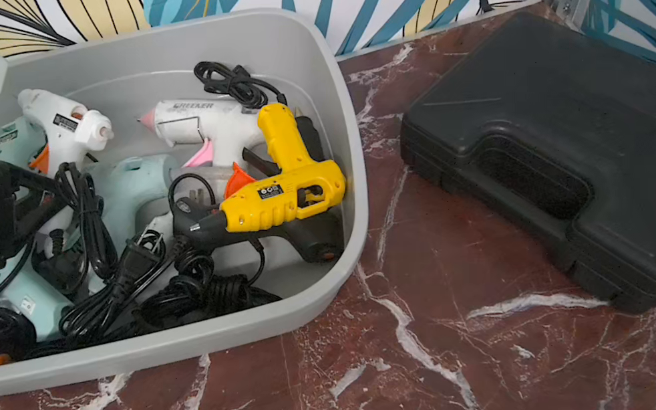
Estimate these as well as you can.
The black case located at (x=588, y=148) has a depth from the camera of 36.6 cm.
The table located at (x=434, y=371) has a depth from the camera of 34.9 cm.
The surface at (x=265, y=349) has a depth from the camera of 36.9 cm.
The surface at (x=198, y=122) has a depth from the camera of 46.2 cm.
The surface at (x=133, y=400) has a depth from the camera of 35.3 cm.
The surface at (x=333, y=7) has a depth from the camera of 54.1 cm.
